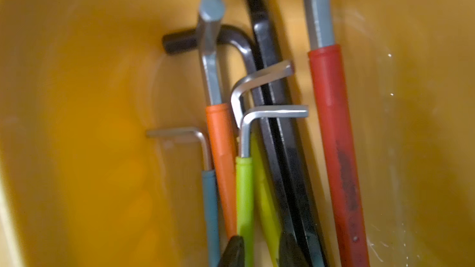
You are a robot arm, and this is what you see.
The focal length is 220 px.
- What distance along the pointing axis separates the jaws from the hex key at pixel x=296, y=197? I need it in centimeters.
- Estimated 1.2 centimeters.
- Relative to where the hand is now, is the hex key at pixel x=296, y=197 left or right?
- Right, judging by the image.
